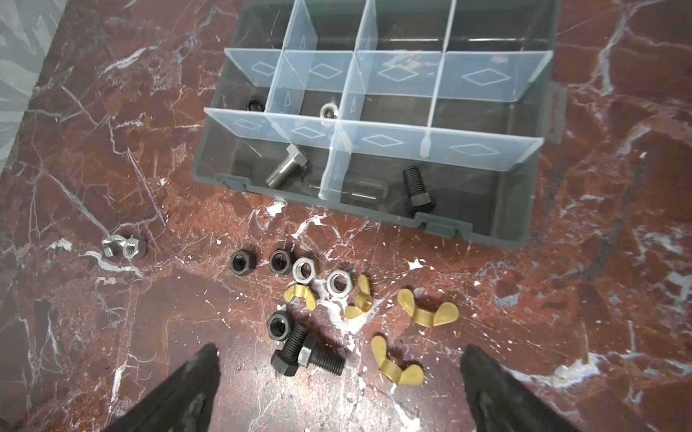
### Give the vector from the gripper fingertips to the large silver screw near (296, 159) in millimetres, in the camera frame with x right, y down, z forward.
(-40, -106, 156)

